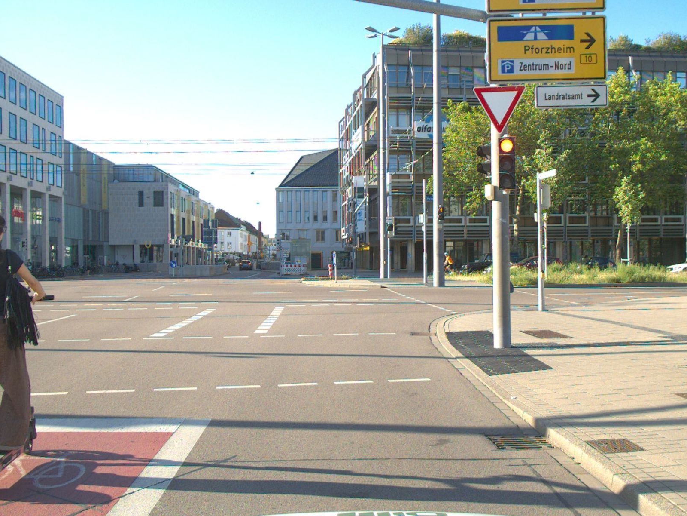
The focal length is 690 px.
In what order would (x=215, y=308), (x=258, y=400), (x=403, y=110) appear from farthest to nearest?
(x=403, y=110) > (x=215, y=308) > (x=258, y=400)

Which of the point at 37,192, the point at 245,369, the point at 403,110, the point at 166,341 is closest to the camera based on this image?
the point at 245,369

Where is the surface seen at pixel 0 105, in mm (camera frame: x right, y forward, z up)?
(-34160, 69563, 14454)

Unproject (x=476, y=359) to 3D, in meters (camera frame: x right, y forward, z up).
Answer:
(1.94, 10.09, -1.41)

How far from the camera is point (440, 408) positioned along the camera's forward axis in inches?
275

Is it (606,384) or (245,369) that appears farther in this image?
(245,369)

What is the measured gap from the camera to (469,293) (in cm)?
2539

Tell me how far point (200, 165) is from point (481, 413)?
2893cm

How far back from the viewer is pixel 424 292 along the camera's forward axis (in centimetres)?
2546

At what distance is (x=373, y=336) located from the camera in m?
12.9

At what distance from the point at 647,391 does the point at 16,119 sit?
77.5 metres

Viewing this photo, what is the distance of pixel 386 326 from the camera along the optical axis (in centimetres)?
1461

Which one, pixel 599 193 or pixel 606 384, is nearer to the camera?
pixel 606 384

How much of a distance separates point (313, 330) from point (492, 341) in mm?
3732

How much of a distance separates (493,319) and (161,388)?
9.54 m

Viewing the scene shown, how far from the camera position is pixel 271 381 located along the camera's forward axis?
27.6 feet

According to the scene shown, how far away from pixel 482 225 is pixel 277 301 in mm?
48301

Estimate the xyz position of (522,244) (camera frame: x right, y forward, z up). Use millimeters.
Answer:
(18509, 71309, 1371)

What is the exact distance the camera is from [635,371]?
27.9 feet

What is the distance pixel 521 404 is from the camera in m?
7.08

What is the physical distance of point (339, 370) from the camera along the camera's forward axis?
29.8 ft

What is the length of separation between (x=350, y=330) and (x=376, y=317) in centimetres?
267

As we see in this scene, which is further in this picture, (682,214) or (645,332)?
(682,214)
